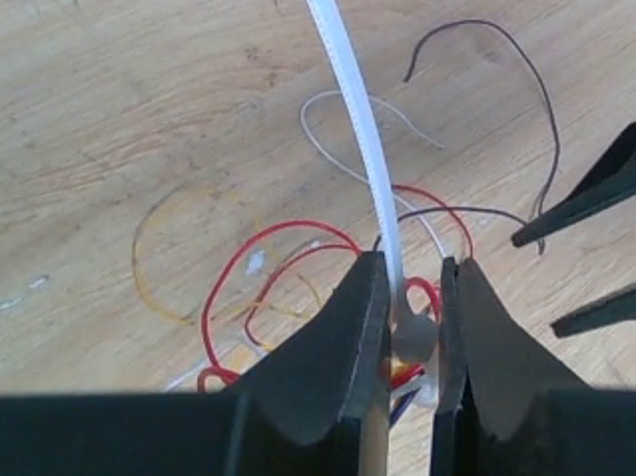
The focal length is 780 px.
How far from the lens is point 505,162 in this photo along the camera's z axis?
49.5 centimetres

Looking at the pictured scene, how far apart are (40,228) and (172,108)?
0.097 m

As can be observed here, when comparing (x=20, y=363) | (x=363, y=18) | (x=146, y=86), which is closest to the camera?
(x=20, y=363)

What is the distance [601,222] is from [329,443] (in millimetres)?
473

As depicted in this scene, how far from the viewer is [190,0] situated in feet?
1.559

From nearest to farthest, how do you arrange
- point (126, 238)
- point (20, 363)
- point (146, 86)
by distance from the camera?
point (20, 363) → point (126, 238) → point (146, 86)

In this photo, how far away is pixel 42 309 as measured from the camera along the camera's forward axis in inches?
15.55

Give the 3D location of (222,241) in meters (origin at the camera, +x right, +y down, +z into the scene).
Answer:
(-0.050, 0.002, 0.429)

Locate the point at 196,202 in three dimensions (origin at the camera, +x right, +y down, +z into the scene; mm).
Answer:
(-64, -20, 432)

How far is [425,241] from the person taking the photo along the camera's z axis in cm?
46.0

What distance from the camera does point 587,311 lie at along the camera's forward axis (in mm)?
242

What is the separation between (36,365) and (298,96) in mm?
206

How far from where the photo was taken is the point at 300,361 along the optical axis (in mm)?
93

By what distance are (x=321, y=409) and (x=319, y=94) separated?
413 millimetres

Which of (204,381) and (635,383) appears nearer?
(204,381)

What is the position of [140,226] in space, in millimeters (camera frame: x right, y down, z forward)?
(-91, -7, 421)

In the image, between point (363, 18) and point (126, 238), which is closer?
point (126, 238)

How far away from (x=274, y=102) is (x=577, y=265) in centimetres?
21.4

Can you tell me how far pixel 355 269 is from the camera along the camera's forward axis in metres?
0.134

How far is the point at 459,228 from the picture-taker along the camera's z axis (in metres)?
0.469

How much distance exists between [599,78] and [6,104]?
15.19 inches

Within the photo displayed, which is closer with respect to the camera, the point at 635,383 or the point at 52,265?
the point at 52,265

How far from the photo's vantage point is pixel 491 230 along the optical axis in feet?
1.555
